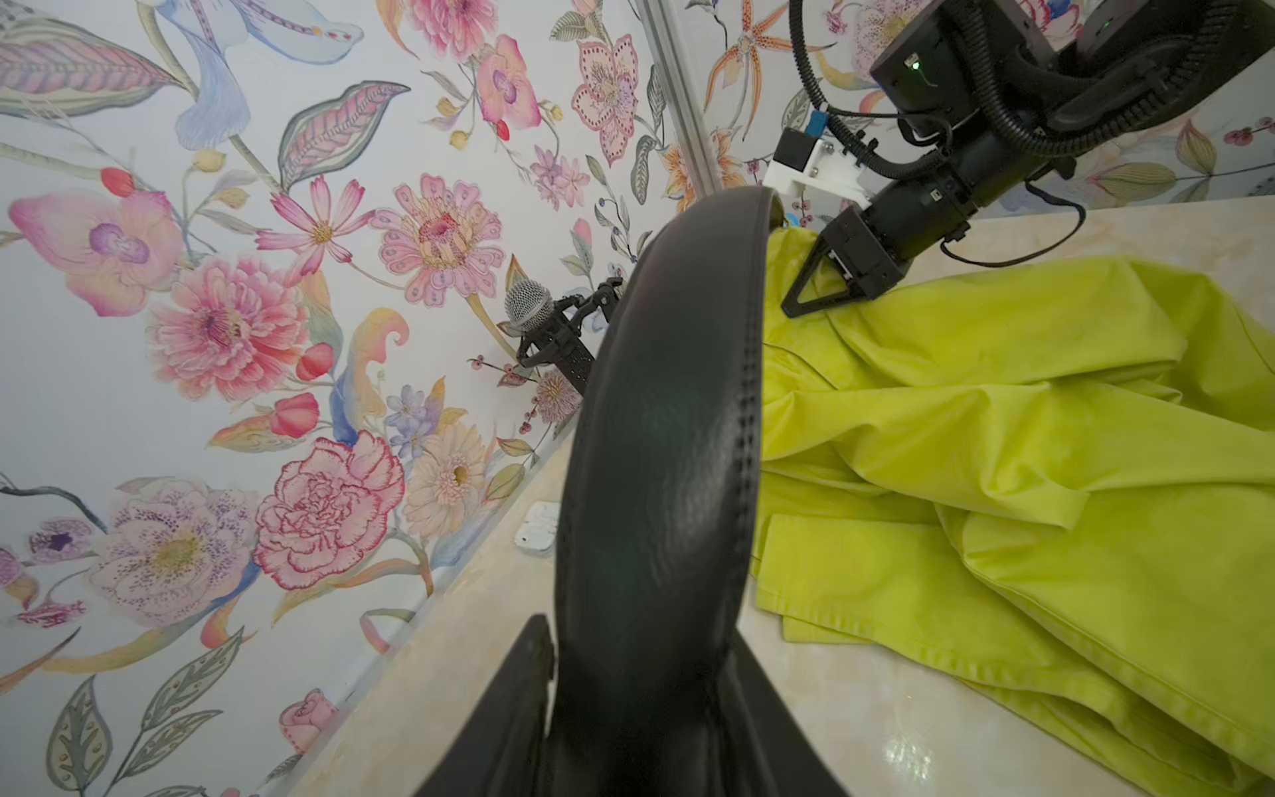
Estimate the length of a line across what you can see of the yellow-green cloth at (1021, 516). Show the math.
Real size ≈ 28.2 cm
Endpoints: (1011, 710), (1034, 266)
Size in the image = sqrt((1034 - 1011)^2 + (710 - 266)^2) = 445 px
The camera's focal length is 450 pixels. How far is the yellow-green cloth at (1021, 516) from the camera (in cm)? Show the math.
Depth = focal length * real size / size in the image = 450 * 28.2 / 445 = 28.5 cm
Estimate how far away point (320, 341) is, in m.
0.446
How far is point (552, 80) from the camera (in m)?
0.603
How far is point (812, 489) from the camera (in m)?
0.406
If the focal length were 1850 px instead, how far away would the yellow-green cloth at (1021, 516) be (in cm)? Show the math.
Depth = focal length * real size / size in the image = 1850 * 28.2 / 445 = 117.2 cm
